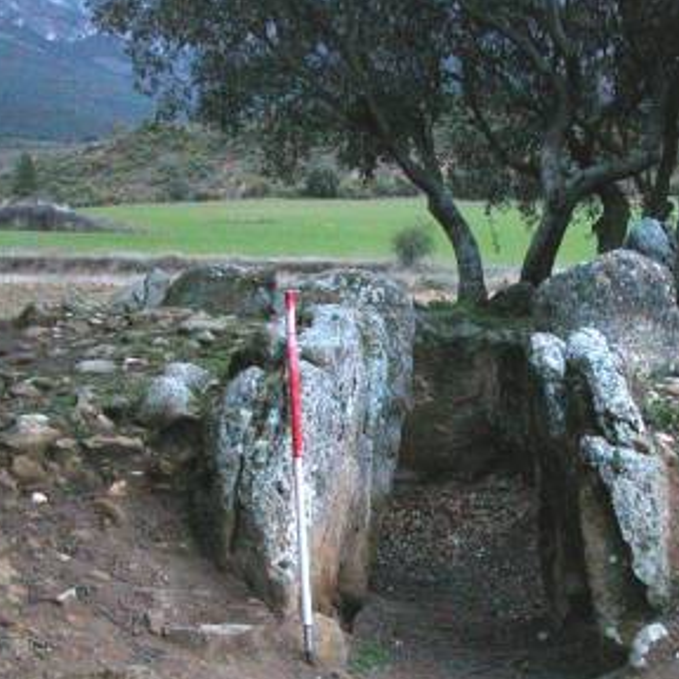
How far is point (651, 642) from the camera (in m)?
11.08
